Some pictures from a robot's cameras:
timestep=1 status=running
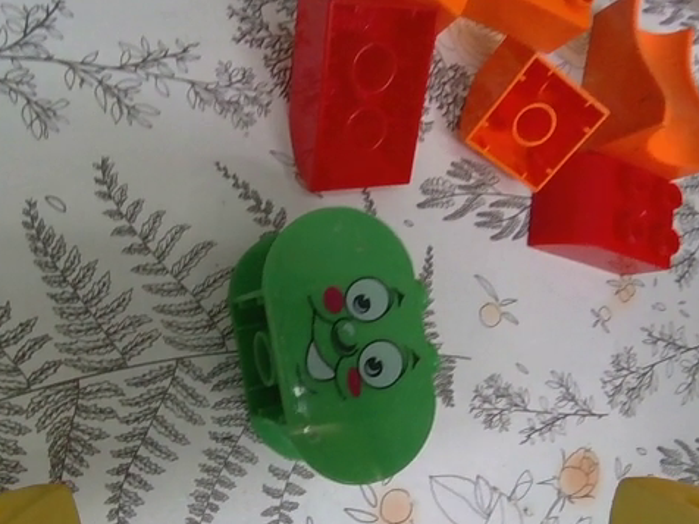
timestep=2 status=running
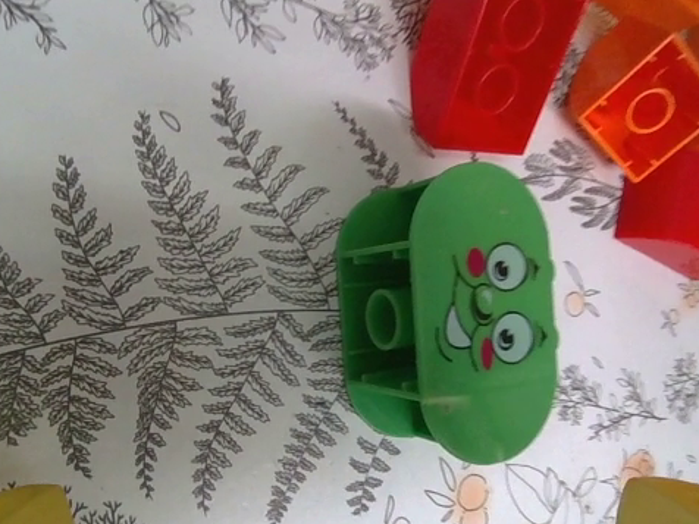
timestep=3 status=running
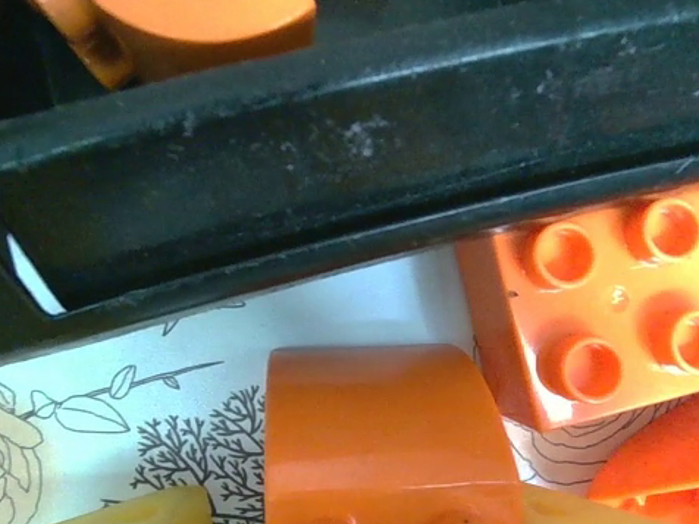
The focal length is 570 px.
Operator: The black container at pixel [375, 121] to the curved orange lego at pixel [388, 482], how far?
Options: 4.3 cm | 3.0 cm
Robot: 4.3 cm
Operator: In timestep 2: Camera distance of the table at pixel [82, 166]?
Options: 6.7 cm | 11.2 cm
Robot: 11.2 cm
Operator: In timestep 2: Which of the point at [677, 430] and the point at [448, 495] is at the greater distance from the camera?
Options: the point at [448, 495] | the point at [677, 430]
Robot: the point at [677, 430]
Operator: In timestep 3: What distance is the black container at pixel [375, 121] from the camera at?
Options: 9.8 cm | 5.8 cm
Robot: 5.8 cm
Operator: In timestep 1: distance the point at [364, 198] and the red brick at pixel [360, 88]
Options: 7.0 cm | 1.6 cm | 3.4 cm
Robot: 3.4 cm
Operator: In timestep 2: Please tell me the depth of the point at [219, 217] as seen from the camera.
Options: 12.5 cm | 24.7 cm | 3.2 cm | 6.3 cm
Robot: 12.5 cm
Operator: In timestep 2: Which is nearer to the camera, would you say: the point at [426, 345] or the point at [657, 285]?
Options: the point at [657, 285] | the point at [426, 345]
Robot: the point at [426, 345]
